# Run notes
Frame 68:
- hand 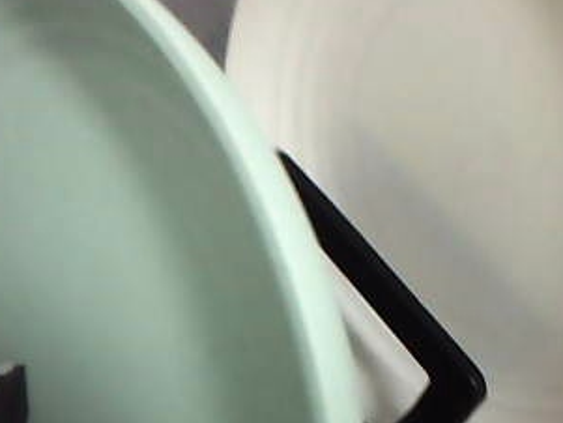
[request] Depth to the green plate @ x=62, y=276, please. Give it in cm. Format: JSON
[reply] {"result_cm": 20.4}
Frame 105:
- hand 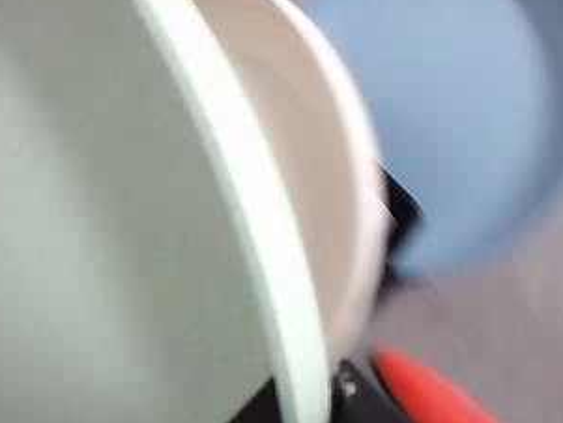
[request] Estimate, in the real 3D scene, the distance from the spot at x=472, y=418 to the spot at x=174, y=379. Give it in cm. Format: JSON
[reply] {"result_cm": 32.3}
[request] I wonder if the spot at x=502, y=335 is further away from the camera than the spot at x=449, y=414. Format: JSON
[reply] {"result": true}
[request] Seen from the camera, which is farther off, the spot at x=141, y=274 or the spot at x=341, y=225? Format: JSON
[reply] {"result": "spot at x=341, y=225"}
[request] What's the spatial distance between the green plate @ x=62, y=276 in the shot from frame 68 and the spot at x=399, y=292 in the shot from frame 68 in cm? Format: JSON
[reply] {"result_cm": 10.7}
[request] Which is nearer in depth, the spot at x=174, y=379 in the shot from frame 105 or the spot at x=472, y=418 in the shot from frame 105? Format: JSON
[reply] {"result": "spot at x=174, y=379 in the shot from frame 105"}
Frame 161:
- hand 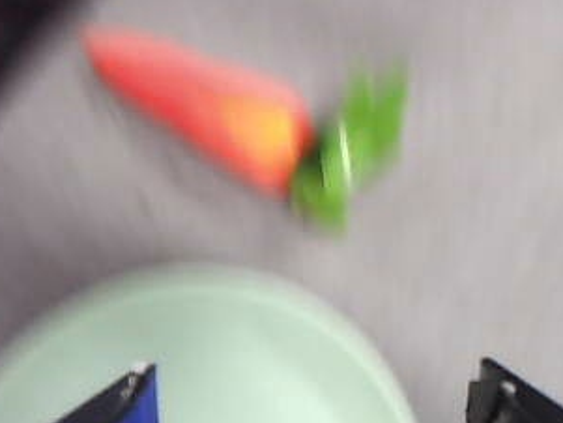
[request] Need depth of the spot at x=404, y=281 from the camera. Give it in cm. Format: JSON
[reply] {"result_cm": 38.3}
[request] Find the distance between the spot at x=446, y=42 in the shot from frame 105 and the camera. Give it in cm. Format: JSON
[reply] {"result_cm": 48.1}
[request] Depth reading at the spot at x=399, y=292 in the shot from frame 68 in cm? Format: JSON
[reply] {"result_cm": 26.4}
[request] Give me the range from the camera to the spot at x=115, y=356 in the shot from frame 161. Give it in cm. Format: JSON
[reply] {"result_cm": 38.5}
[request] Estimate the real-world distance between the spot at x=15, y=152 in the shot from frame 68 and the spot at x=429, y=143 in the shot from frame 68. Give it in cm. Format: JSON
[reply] {"result_cm": 13.5}
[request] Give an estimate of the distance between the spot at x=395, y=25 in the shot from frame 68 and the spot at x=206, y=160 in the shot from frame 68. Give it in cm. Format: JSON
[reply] {"result_cm": 14.2}
